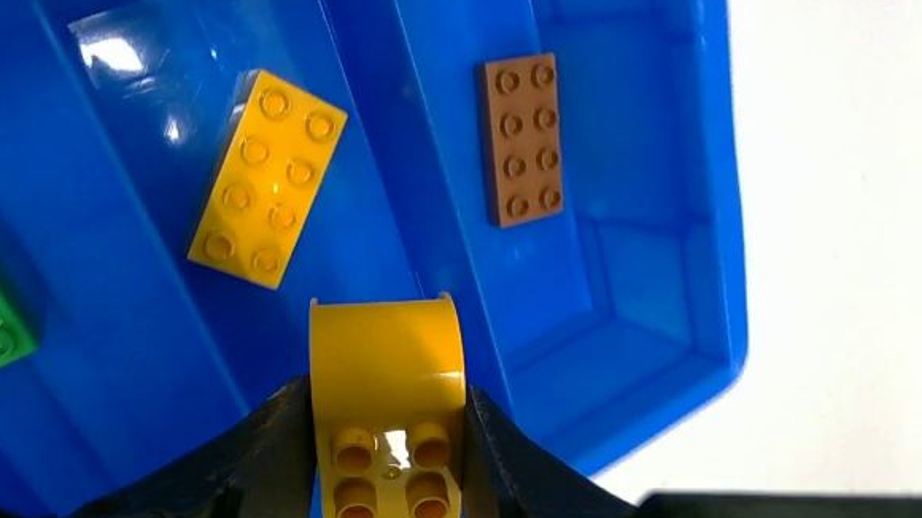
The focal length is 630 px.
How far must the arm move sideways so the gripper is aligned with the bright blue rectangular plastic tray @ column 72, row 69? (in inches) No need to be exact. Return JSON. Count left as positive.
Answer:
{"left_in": 4}
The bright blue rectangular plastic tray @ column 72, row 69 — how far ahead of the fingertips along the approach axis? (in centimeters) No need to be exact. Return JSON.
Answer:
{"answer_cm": 9}
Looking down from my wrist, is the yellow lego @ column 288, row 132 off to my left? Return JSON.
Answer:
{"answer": true}
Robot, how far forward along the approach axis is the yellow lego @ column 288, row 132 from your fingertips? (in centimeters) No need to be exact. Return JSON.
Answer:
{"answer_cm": 9}
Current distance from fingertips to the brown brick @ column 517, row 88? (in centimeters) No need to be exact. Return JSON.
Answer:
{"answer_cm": 14}
